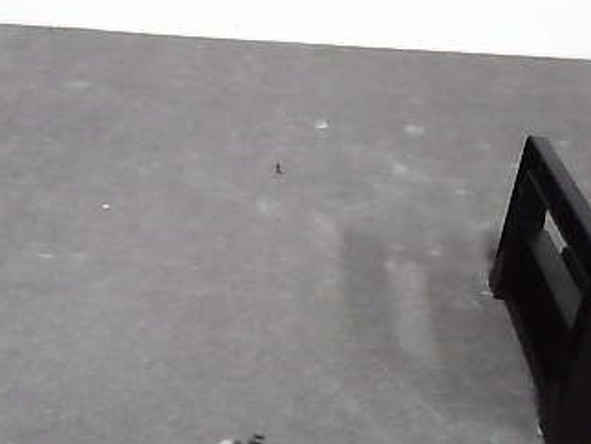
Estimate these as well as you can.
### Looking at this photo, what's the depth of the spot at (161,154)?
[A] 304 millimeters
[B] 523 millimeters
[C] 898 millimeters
B

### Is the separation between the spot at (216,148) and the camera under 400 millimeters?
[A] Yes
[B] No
B

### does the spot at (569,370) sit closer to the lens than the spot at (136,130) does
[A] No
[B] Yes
B

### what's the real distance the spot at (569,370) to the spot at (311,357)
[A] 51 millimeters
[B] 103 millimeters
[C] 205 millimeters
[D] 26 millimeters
B

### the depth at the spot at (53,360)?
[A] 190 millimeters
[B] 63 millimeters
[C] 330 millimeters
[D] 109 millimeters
C

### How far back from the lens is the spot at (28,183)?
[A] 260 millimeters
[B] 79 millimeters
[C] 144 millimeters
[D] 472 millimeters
D

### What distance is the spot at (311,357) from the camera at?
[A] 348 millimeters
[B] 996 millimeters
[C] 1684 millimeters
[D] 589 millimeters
A

